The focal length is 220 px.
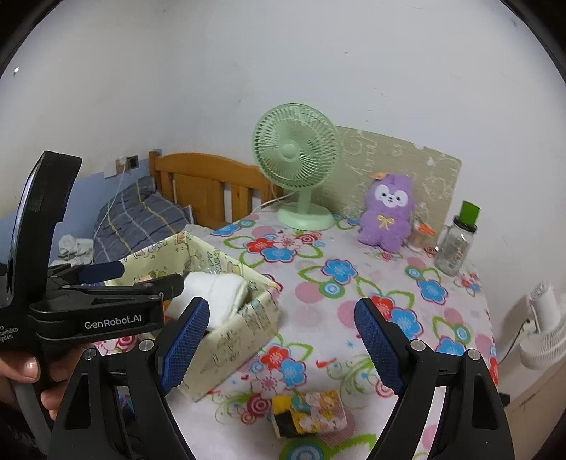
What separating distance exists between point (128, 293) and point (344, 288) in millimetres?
357

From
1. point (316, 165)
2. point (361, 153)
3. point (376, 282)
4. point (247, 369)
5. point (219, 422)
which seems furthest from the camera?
point (361, 153)

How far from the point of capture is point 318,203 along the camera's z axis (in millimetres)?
735

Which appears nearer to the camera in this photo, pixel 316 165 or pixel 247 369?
pixel 247 369

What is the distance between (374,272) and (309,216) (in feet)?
0.84

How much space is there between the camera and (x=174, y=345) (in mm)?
73

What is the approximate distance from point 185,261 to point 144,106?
127.5 cm

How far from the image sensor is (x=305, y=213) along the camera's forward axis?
2.062 ft

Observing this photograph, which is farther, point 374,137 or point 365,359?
point 374,137

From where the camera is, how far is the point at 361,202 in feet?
2.13

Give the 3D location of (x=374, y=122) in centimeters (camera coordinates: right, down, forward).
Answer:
(27.2, -34.7, 52.2)

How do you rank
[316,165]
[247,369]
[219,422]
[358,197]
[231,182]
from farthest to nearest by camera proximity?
[231,182] > [358,197] > [316,165] > [247,369] > [219,422]

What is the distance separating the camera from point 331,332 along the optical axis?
0.30m

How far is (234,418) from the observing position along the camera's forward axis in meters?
0.18

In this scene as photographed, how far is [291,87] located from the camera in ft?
1.96

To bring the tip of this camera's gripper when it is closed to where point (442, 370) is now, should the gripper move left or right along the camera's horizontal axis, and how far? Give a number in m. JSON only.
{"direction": "right", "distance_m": 0.061}

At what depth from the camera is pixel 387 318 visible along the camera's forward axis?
325 millimetres

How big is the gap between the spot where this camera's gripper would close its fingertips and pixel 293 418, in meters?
0.15

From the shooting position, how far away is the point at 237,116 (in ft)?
2.46

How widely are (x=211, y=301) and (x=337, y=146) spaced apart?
15.94 inches

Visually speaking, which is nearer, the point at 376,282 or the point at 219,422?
the point at 219,422

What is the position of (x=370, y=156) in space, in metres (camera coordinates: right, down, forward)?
(0.266, -0.255, 0.576)

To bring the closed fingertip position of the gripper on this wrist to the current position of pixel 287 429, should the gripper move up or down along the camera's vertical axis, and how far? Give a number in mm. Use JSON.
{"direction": "down", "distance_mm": 151}

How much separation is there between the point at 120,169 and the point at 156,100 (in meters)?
0.48

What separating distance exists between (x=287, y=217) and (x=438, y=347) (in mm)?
494

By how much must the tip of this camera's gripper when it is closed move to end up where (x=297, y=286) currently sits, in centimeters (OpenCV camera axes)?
(2.8, 4.3, 26.2)

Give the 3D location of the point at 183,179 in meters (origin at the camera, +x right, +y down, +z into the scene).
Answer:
(-0.517, -0.330, 1.038)
